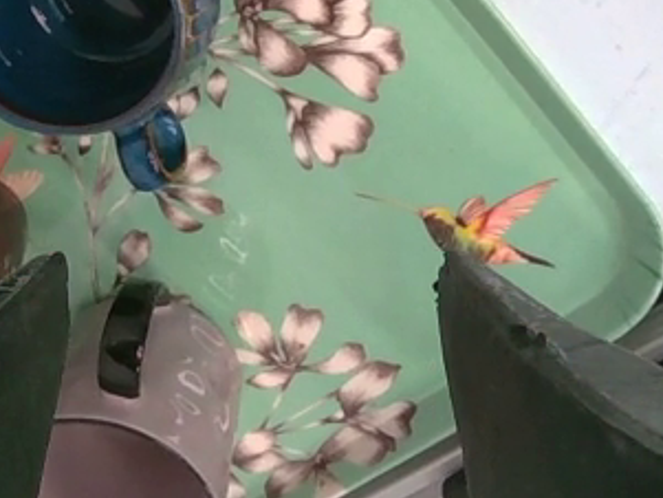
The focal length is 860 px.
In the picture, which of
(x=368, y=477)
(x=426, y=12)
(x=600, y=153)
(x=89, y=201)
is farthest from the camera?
(x=368, y=477)

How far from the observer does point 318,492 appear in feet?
1.369

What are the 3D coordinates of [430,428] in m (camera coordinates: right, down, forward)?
(0.043, 0.078, 0.390)

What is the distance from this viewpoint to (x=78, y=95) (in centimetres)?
28.3

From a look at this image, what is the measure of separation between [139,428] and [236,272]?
0.088 meters

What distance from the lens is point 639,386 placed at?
0.302 feet

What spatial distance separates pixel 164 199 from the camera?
35.0 cm

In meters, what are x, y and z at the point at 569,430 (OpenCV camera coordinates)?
(0.024, 0.018, 0.091)

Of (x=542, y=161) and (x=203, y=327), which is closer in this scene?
(x=542, y=161)

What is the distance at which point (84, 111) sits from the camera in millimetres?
275

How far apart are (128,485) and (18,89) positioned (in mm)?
188

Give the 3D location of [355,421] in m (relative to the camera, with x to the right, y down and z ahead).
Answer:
(0.010, 0.078, 0.404)

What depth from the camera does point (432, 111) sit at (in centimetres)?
32.6

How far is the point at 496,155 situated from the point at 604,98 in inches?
1.74

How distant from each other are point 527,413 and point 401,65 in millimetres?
230

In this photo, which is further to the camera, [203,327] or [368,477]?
[368,477]

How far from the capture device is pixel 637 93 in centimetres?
32.2

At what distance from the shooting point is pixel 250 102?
1.071 feet

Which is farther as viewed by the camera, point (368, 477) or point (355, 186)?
point (368, 477)

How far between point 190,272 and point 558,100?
6.47 inches

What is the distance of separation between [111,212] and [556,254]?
0.599 feet

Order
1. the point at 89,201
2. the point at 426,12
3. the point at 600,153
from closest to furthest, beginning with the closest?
the point at 426,12
the point at 600,153
the point at 89,201

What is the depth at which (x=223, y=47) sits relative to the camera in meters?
0.316
